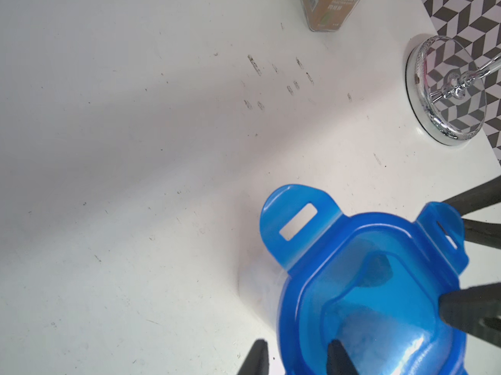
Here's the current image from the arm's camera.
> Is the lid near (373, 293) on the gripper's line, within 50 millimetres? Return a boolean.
True
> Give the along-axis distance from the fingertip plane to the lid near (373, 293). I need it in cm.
2.3 centimetres
